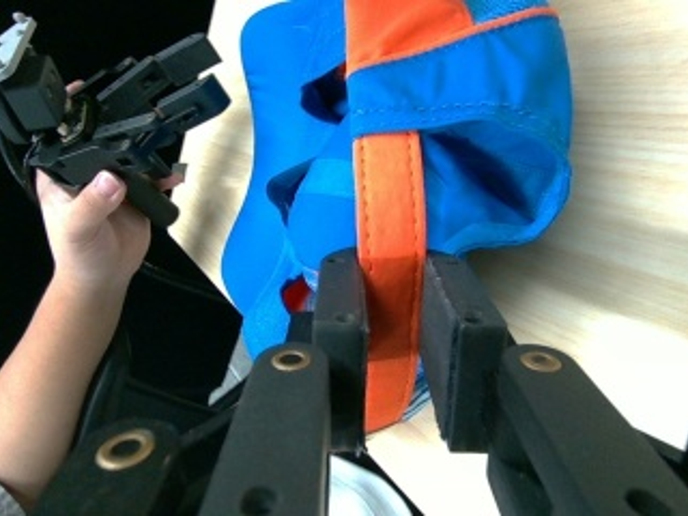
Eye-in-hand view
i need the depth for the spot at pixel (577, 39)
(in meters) 0.146 meters
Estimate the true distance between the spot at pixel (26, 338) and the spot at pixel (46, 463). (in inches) 4.3 inches
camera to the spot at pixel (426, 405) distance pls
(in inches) 7.0 inches
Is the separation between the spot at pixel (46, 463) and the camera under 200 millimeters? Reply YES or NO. NO
